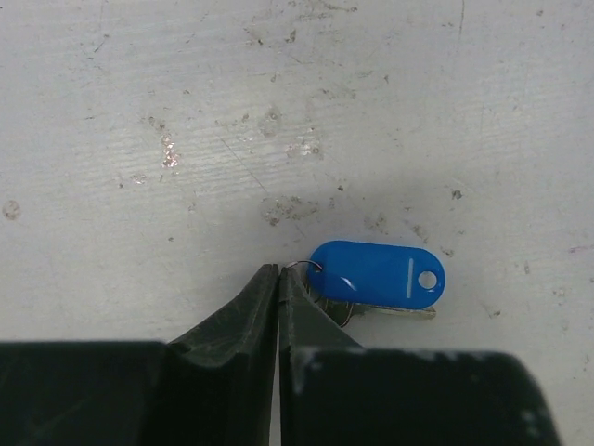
<question>Which is more close to camera, the spot at (465, 391) or the spot at (552, 227)?
[A] the spot at (465, 391)
[B] the spot at (552, 227)</question>
<answer>A</answer>
<question>Length of the straight line joining the spot at (465, 391) and the small blue plastic-headed key seen at (376, 276)?
[A] 5 inches
[B] 3 inches
[C] 8 inches</question>
<answer>A</answer>
<question>distance camera the small blue plastic-headed key seen at (376, 276)
[A] 3 inches
[B] 12 inches
[C] 25 inches
[D] 6 inches</question>
<answer>D</answer>
